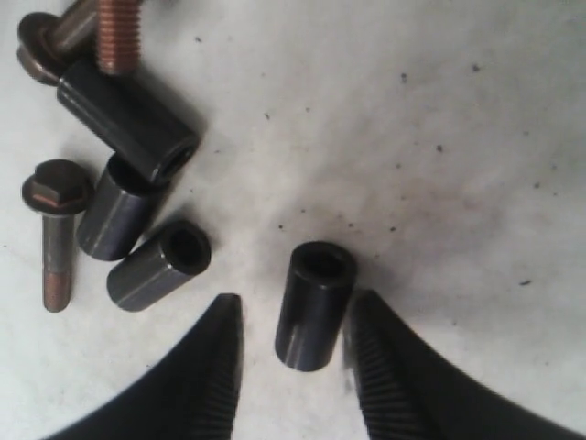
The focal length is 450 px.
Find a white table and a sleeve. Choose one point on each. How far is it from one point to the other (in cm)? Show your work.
White table: at (458, 165), depth ≈ 10.1 cm
Sleeve: at (313, 305), depth ≈ 11.5 cm
Offset in the image plane ≈ 4.7 cm
Depth offset = 11.5 - 10.1 = 1.4 cm
Total distance = sqrt(offset in the image plane^2 + depth offset^2) = sqrt(4.7^2 + 1.4^2) = 4.9 cm
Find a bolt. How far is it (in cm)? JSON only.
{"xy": [55, 230], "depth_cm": 15.3}
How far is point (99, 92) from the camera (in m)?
0.113
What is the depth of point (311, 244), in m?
0.123
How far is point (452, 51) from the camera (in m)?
0.091
